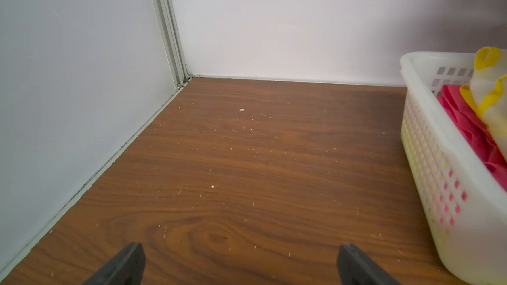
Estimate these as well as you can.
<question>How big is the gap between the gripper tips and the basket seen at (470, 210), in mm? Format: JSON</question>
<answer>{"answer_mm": 164}</answer>
